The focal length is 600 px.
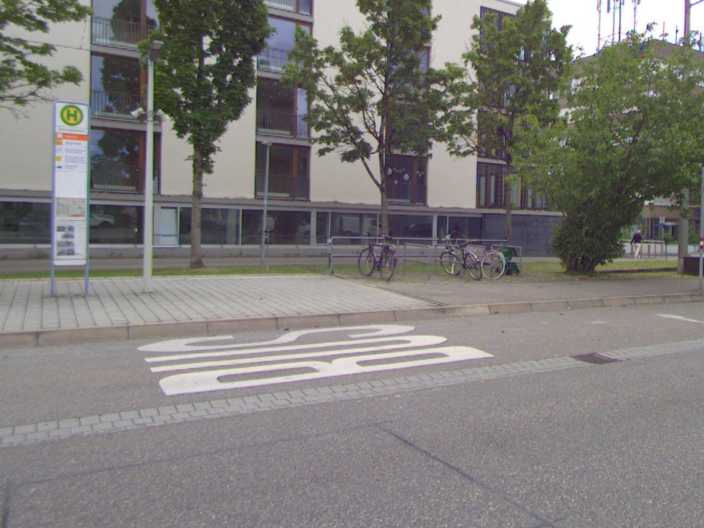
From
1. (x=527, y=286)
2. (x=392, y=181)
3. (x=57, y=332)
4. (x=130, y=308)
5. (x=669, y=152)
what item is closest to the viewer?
(x=57, y=332)

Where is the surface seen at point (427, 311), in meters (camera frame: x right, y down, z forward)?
(1.27, 0.77, 9.97)

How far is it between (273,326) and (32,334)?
9.60 feet

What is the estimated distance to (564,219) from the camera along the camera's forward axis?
657 inches

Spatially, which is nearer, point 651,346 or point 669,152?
point 651,346

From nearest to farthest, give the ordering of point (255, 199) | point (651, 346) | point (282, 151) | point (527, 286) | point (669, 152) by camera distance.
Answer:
1. point (651, 346)
2. point (527, 286)
3. point (669, 152)
4. point (255, 199)
5. point (282, 151)

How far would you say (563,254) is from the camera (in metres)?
17.2

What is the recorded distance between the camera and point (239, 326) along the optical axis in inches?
329

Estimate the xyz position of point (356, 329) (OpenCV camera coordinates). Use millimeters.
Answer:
(74, 897, 8607)

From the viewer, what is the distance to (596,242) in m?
16.4

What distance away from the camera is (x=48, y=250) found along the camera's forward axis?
32.8 feet

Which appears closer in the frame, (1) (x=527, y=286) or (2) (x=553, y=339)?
(2) (x=553, y=339)

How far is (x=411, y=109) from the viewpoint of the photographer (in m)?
21.8

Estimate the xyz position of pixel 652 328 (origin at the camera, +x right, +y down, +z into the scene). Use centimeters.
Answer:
(478, 99, 926)

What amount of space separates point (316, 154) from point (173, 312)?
64.4 ft

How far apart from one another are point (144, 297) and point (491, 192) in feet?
83.5

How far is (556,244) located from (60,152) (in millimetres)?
12896

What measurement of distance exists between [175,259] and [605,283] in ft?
46.0

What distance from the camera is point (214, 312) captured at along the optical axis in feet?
28.3

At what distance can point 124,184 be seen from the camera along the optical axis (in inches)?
943

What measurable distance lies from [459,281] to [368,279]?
6.82ft

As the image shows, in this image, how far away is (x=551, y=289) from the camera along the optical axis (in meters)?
12.3

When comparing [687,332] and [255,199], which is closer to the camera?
[687,332]
